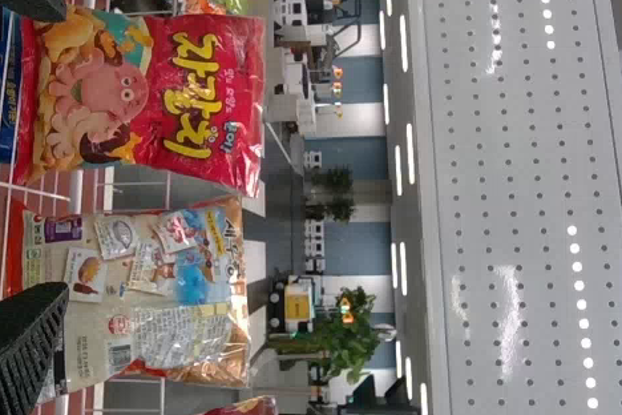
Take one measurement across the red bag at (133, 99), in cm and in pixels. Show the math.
Real size ≈ 21.0 cm
Endpoints: (23, 93), (261, 107)
Apparent size = sqrt((261 - 23)^2 + (107 - 93)^2) = 238 px
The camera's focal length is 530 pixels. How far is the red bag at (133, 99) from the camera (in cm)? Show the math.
Depth = focal length * real size / apparent size = 530 * 21.0 / 238 = 46.8 cm
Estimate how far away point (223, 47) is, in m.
0.49
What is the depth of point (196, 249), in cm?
44.8
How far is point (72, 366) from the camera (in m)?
0.39
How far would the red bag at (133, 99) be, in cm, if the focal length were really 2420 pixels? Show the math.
Depth = focal length * real size / apparent size = 2420 * 21.0 / 238 = 213.5 cm
